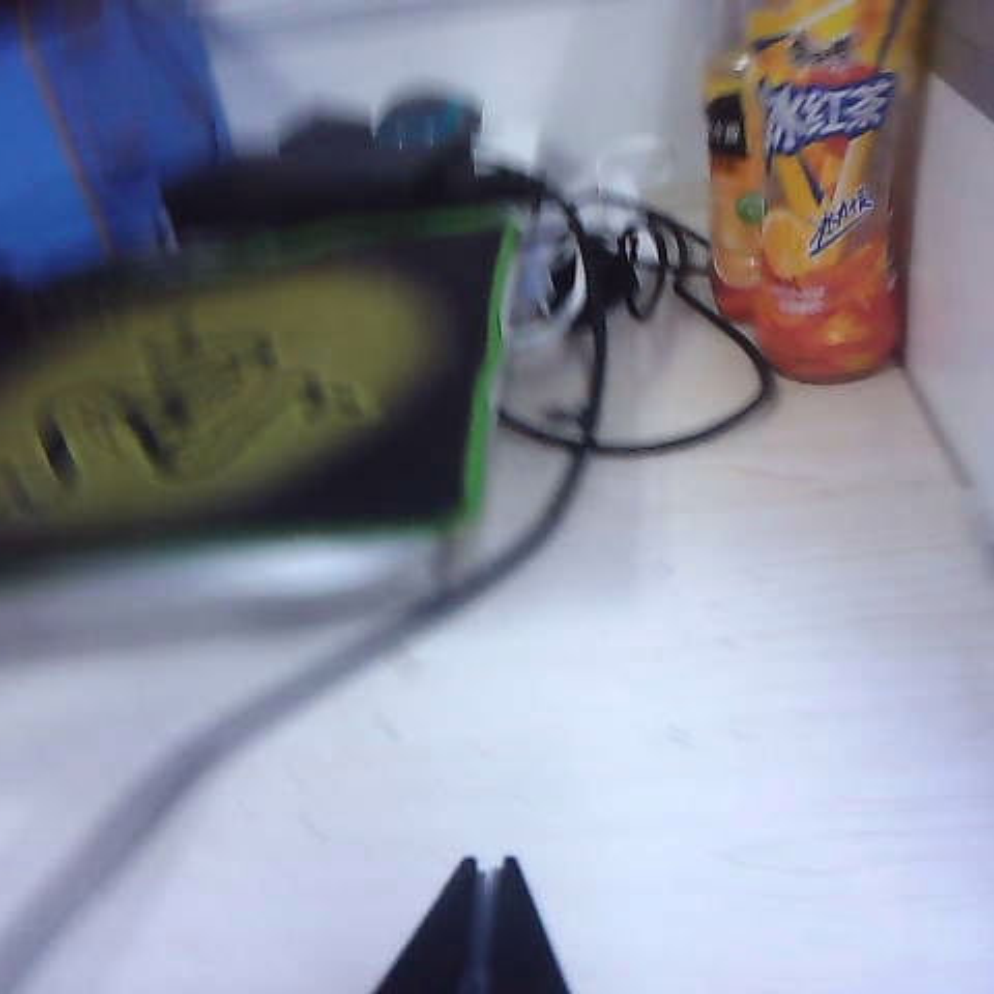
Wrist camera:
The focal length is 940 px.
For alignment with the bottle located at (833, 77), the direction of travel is right.
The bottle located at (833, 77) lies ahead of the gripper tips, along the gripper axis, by 33 cm.
